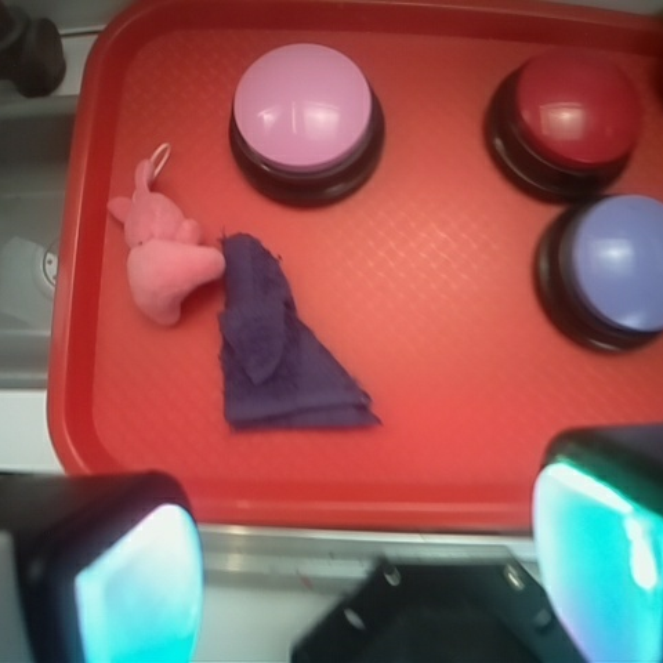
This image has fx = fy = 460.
**If you faced the camera, which of your ears, left or right, would be nearer to the pink plush toy?**
Right.

**To crop the pink plush toy out of the photo while keeping the purple rag, which edge should you trim from: top or bottom?**
Top.

**Suppose the purple rag is to be moved into the pink plush toy's column of the photo. Is the needed shift toward the right?**
No.

